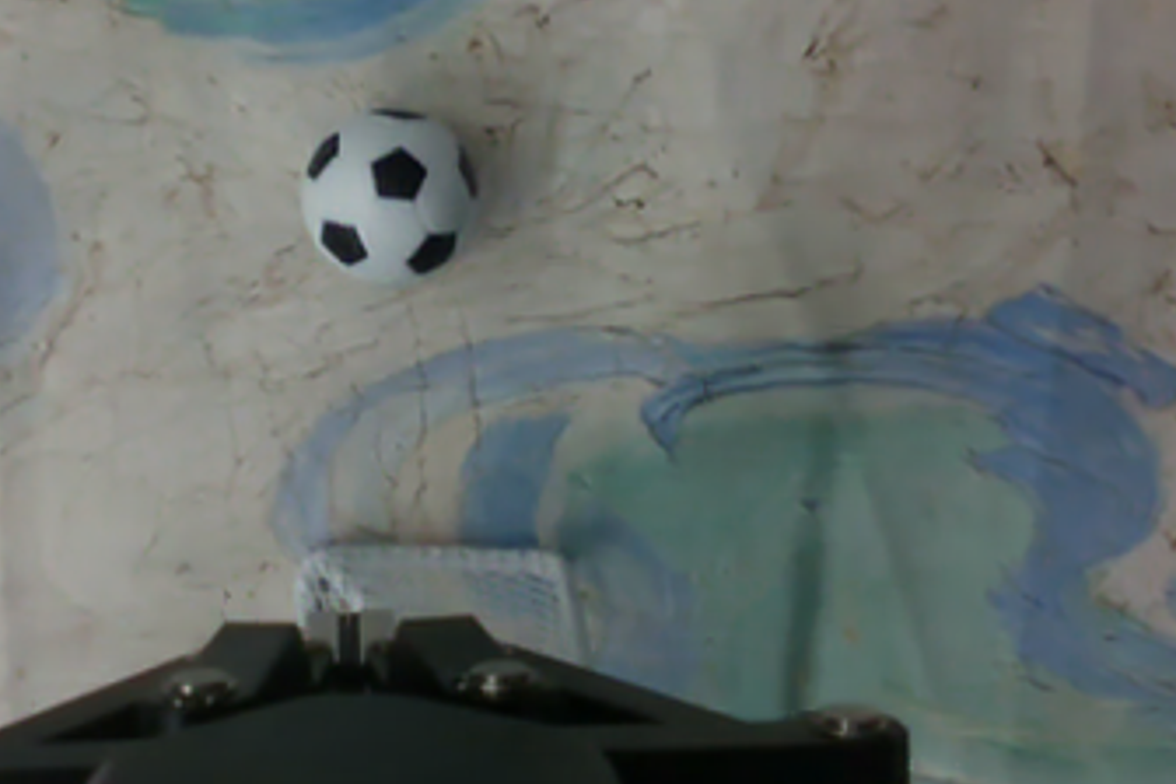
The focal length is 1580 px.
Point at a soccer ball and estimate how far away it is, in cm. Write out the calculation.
Position in the image: (386, 197)
Opposite edges: (302, 196), (474, 196)
Size in pixels = 474 - 302 = 172 px
True size: about 3.3 cm
Depth = focal length * true size / size in pixels = 1580 * 3.3 / 172 = 30.3 cm
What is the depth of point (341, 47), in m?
0.320
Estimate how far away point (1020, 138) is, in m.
0.319
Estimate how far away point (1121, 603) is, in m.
0.344
